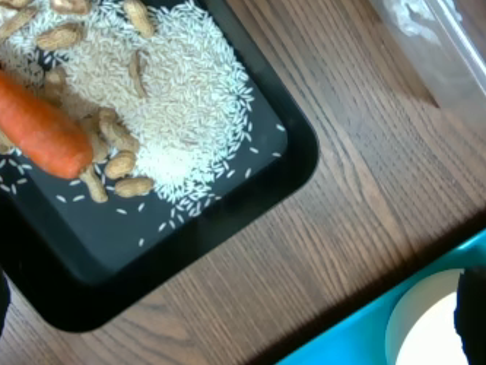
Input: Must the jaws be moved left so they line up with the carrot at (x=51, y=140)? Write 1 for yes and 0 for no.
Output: 1
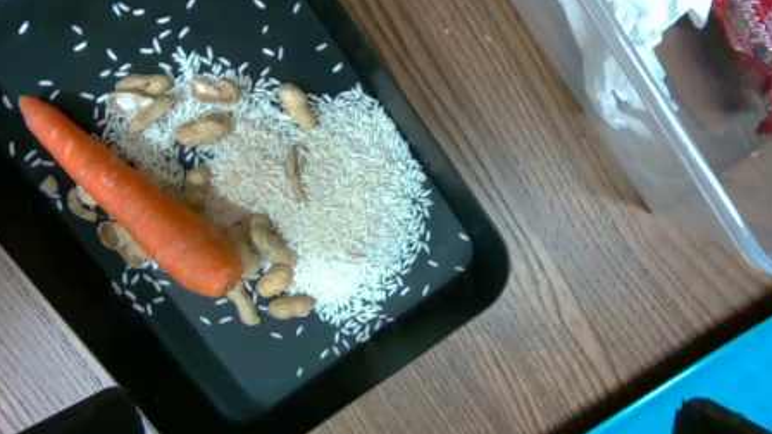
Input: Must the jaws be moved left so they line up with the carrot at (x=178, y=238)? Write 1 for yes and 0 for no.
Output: 1
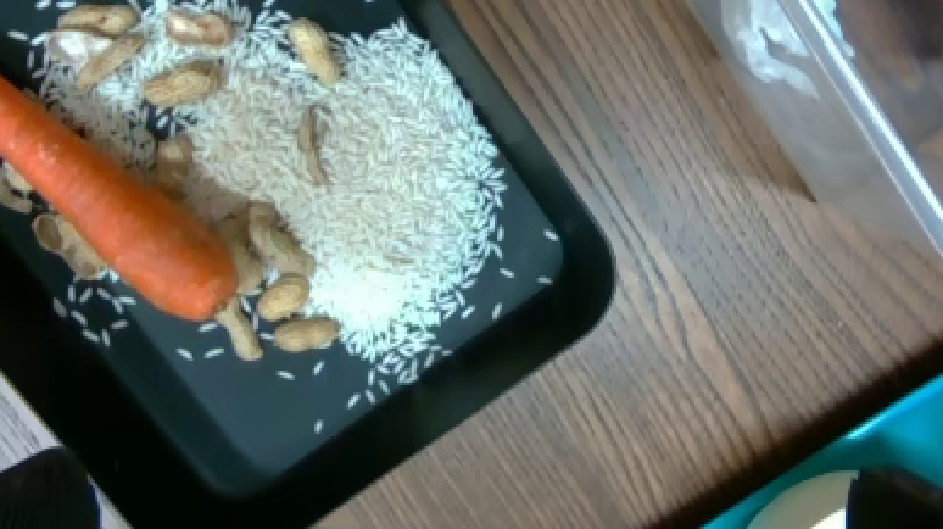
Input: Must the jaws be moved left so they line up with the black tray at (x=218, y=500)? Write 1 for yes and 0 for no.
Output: 1
